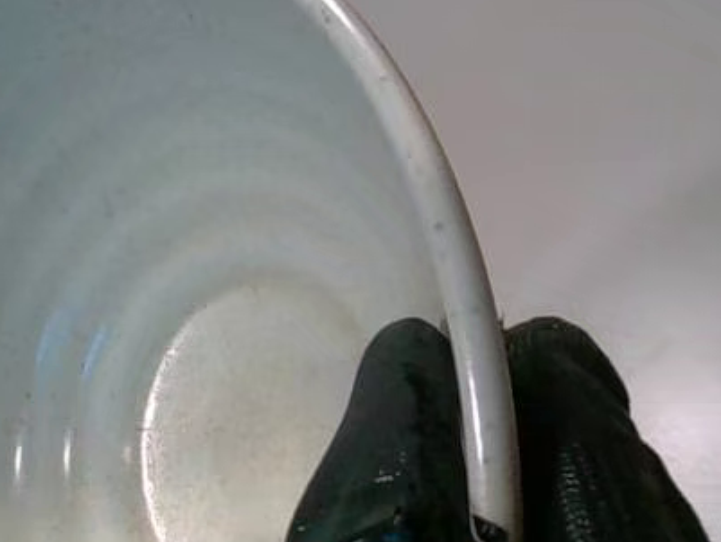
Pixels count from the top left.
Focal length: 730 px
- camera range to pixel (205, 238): 141 mm
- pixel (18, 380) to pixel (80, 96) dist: 64 mm
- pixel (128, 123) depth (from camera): 138 mm
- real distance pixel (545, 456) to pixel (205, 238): 91 mm
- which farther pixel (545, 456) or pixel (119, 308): pixel (119, 308)
